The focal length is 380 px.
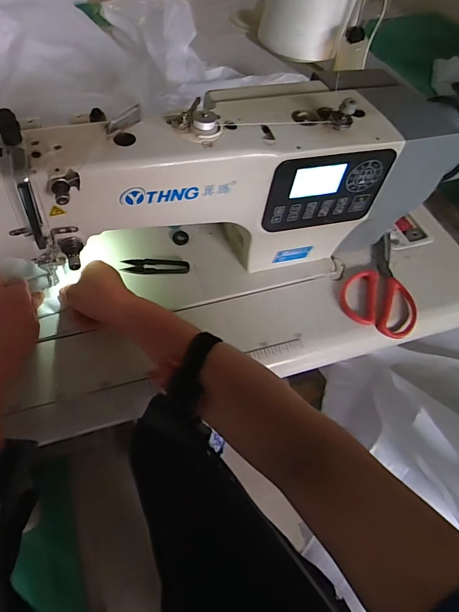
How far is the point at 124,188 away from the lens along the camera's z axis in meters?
0.353

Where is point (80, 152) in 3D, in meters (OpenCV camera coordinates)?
(-0.141, -0.146, 0.327)

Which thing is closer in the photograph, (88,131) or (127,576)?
(88,131)

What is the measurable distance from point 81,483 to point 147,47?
1573 millimetres

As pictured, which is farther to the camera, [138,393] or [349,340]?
[349,340]

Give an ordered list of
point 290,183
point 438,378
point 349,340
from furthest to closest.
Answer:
point 438,378, point 349,340, point 290,183

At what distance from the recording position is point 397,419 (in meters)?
0.668

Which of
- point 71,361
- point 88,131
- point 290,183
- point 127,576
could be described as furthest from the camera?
point 127,576

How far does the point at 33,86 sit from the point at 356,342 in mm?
832

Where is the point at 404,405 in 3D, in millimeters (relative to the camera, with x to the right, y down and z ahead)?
(272, 146, 691)

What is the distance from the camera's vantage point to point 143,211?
38.6cm

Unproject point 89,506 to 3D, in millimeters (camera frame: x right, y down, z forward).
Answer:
(-366, 498, 1044)

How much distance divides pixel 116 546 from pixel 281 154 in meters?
1.043

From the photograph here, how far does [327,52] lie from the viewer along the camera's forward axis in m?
0.691

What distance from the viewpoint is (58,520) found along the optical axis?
39.53 inches

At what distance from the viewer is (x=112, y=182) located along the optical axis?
1.121 ft

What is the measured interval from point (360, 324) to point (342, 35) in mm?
529

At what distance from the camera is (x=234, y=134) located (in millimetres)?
380

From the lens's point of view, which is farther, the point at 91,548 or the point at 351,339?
the point at 91,548

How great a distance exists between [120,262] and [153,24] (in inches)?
64.14

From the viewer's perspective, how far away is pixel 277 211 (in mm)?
448

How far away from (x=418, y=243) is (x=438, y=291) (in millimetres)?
88

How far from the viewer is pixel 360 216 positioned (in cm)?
50.5
